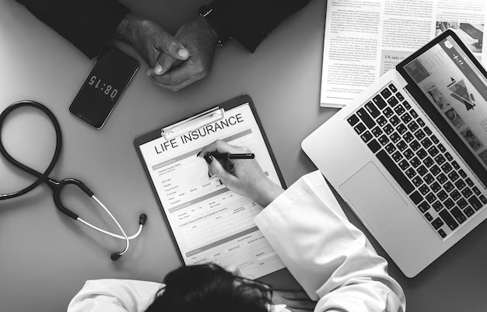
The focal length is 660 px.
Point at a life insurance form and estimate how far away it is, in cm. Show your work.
Pixel: (211, 199)
Endpoints: (190, 131), (243, 275)
Size in pixels = √((243 − 190)² + (275 − 131)²) = 153 px
Physical size ≈ 27.5 cm
Distance = focal length × physical size ÷ size in pixels = 660 × 27.5 ÷ 153 = 118.6 cm
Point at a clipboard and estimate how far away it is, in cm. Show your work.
Pixel: (165, 146)
Endpoints: (185, 118), (224, 264)
Size in pixels = √((224 − 185)² + (264 − 118)²) = 151 px
Physical size ≈ 27.0 cm
Distance = focal length × physical size ÷ size in pixels = 660 × 27.0 ÷ 151 = 118.0 cm
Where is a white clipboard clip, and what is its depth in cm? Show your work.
Pixel: (192, 123)
Endpoints: (161, 135), (224, 110)
Size in pixels = √((224 − 161)² + (135 − 110)²) = 68 px
Physical size ≈ 12.1 cm
Distance = focal length × physical size ÷ size in pixels = 660 × 12.1 ÷ 68 = 117.4 cm
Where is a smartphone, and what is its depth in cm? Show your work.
Pixel: (103, 87)
Endpoints: (83, 120), (124, 54)
Size in pixels = √((124 − 83)² + (120 − 54)²) = 78 px
Physical size ≈ 14.1 cm
Distance = focal length × physical size ÷ size in pixels = 660 × 14.1 ÷ 78 = 119.3 cm
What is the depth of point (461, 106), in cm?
111.3
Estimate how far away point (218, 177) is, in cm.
115.7
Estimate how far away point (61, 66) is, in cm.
119.6
